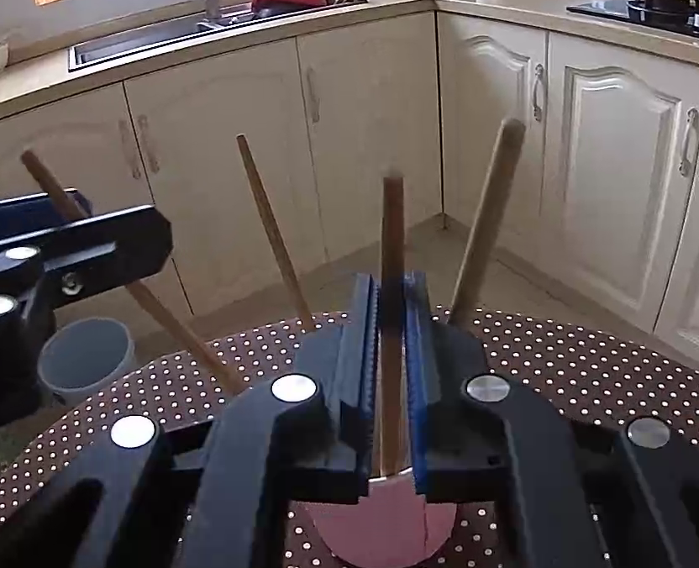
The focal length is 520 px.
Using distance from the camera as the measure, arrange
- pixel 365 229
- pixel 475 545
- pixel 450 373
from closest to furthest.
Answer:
pixel 450 373, pixel 475 545, pixel 365 229

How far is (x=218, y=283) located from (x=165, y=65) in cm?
61.7

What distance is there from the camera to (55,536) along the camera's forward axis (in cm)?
6.1

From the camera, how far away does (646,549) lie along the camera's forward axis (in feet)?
0.187

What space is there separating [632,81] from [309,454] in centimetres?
115.9

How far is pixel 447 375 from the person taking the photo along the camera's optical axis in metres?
0.095

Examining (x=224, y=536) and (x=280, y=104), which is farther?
(x=280, y=104)

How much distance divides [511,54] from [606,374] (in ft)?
3.684

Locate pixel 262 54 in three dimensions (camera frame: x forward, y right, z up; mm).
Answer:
(1184, -224, 557)

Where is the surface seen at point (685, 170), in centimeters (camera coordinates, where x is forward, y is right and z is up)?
(93.1, 71.8, 21.0)

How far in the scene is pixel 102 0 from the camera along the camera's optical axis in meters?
1.347

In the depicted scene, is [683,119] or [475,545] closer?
[475,545]

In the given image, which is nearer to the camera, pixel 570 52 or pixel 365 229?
pixel 570 52

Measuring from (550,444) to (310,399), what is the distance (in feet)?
0.127

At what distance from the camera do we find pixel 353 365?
0.315 ft

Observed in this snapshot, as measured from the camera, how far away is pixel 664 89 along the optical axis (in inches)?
34.75

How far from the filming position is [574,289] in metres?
1.434

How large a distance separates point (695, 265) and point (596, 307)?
39.9 cm

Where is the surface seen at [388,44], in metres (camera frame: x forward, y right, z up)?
(1.350, 0.106, 0.667)

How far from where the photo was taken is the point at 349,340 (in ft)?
0.338

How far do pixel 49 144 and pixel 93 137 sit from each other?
0.111m

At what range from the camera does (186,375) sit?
41.8 centimetres

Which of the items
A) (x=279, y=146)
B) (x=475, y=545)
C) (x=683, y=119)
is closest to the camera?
(x=475, y=545)
